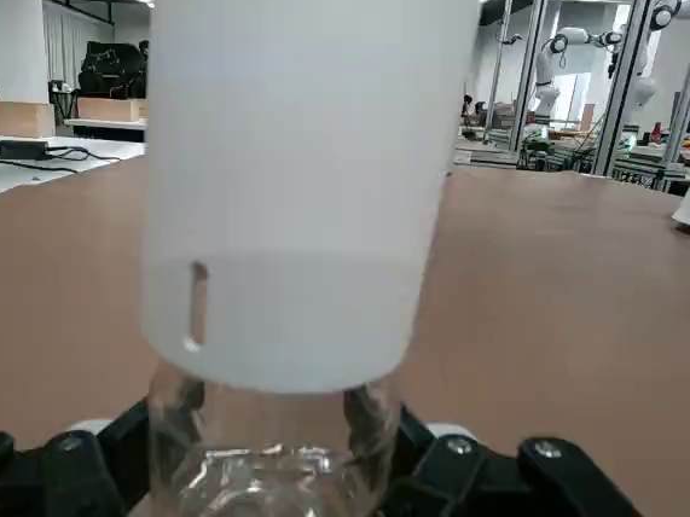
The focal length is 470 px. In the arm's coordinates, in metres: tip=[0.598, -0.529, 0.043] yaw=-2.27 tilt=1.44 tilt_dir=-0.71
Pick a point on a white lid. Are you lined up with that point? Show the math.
White lid: at (299, 156)
Spot straight below the gripper: (275, 494)
Gap right in the picture ≈ 0.003 m
Gap up in the picture ≈ -0.055 m (measured in the arm's xy plane; from this camera angle, the point appears above the landing spot)
Picture right, in the arm's axes = (cos(yaw), sin(yaw)) = (cos(-2.27), sin(-2.27)) = (-0.644, -0.765)
Picture up, in the arm's axes = (-sin(yaw), cos(yaw)) = (0.765, -0.644)
Move = gap right × picture right + gap up × picture up = 0.003 × (-0.644, -0.765) + (-0.055) × (0.765, -0.644) = (-0.044, 0.033) m
Goal = tip + move = (0.598, -0.529) + (-0.044, 0.033) = (0.554, -0.496) m
Distance to move = √((-0.044)² + 0.033²) = 0.055 m
Lined up (within 0.02 m)? 0.055 ≥ 0.02, so no
